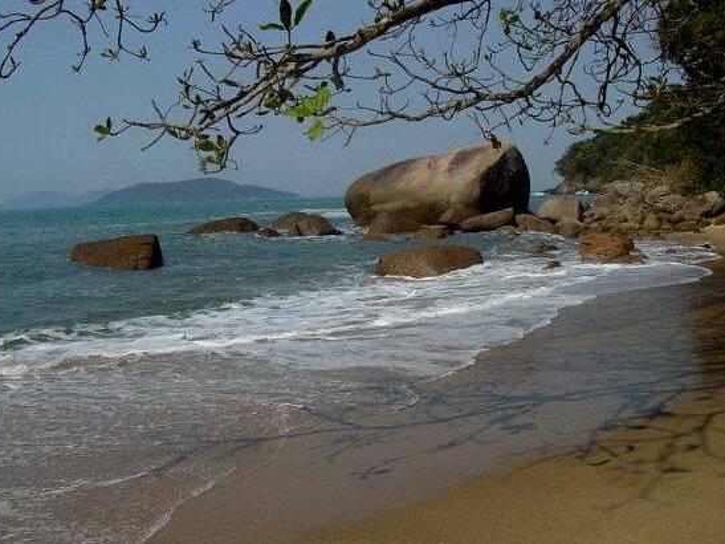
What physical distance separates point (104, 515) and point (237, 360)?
355cm

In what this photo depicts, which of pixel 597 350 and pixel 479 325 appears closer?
pixel 597 350

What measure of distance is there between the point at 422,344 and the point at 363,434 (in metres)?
3.03

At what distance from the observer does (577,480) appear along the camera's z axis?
144 inches

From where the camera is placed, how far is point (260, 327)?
916 centimetres

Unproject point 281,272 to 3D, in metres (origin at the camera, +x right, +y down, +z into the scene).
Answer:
(-1.65, 0.01, 16.04)

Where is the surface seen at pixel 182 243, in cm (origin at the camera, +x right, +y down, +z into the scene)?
(-610, -96, 2660)

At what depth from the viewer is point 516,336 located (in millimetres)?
7886

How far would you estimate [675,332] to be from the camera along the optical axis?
746 cm

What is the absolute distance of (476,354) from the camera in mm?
7009

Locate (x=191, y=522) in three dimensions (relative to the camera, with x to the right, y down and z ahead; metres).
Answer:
(-0.75, 1.09, 3.43)

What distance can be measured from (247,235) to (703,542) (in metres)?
26.9

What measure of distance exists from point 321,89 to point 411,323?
6836 mm

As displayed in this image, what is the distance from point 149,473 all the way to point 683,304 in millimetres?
7247

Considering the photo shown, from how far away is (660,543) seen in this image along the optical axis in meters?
2.95

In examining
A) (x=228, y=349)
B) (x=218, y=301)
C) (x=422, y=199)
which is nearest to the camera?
(x=228, y=349)

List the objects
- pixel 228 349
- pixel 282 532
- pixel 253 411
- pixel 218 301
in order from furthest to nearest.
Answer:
1. pixel 218 301
2. pixel 228 349
3. pixel 253 411
4. pixel 282 532

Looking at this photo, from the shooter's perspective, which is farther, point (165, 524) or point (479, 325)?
point (479, 325)

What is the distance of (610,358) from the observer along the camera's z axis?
6.43 metres

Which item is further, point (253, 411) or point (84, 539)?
point (253, 411)

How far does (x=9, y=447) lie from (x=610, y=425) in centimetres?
347

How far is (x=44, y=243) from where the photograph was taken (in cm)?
2996

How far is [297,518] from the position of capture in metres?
3.42
